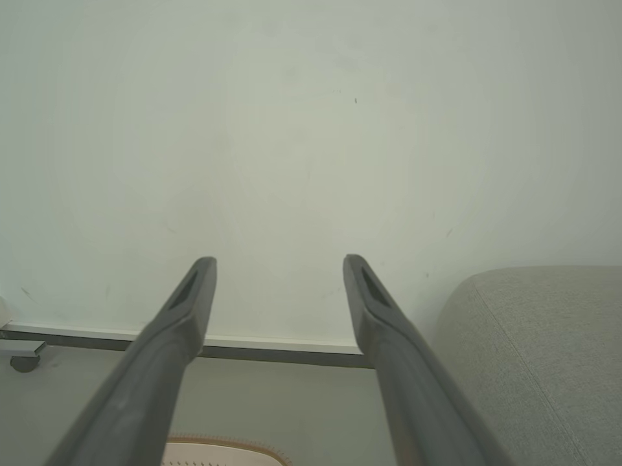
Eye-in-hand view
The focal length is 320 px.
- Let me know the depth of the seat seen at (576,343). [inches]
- It's about 13.2 inches away.
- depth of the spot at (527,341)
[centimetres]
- I'd say 36.4 centimetres.
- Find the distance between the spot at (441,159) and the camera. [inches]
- Close to 22.5 inches.
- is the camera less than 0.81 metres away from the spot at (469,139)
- Yep.
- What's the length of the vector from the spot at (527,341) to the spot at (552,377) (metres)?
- Somewhere around 0.056 metres.
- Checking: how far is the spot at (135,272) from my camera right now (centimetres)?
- 71.3 centimetres from the camera.
